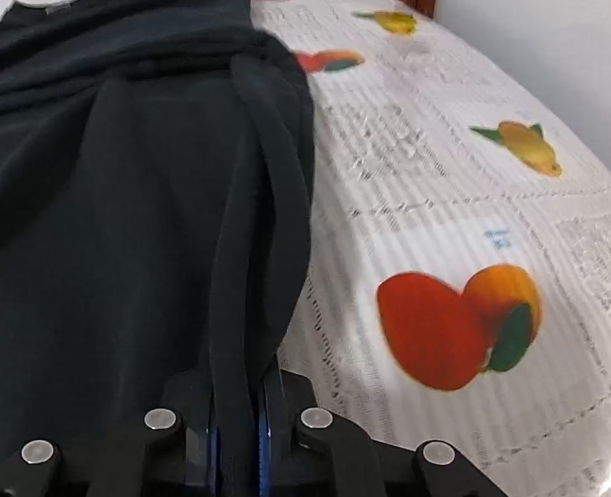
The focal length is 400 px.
Distance of pixel (x=455, y=47) from camera < 700 millimetres?
Yes.
Determine whether pixel (x=27, y=153) is positioned farther from the camera than pixel (x=514, y=183).
No.
I'd like to know which is nearer the camera: pixel (x=509, y=119) or pixel (x=287, y=367).
Pixel (x=287, y=367).
Could you estimate how far pixel (x=448, y=458) is from the camera? In millimetres, please.
70 millimetres.
Let me know the depth of pixel (x=417, y=224). In millimetres, please.
184 millimetres.
